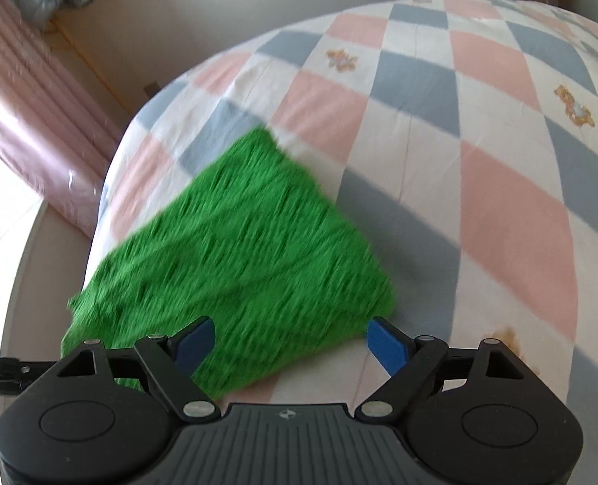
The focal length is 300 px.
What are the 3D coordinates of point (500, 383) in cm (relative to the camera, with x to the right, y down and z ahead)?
(5.3, 3.6, 5.9)

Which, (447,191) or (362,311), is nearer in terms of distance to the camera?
(362,311)

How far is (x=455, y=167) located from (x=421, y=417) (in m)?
0.274

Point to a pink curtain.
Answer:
(31,114)

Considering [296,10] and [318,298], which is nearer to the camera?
[318,298]

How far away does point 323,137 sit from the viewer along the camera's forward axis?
0.325 metres

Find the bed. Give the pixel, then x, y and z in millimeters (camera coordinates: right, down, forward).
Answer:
(471, 150), at (183, -99, 267)

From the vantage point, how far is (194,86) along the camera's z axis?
479 millimetres

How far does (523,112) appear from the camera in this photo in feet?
0.859

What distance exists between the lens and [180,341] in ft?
0.315

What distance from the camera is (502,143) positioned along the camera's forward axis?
25.7 cm

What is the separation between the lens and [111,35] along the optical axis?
0.961 metres

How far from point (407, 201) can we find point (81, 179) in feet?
3.412

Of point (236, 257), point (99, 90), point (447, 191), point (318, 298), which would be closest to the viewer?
point (318, 298)

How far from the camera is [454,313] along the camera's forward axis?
206 millimetres

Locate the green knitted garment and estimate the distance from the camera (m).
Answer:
(235,255), 0.226 m

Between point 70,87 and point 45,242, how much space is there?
0.628 metres

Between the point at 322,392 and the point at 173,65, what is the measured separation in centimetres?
158.1

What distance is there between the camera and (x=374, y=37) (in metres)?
0.421

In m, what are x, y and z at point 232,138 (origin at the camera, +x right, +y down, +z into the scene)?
(-0.084, -0.132, 0.356)
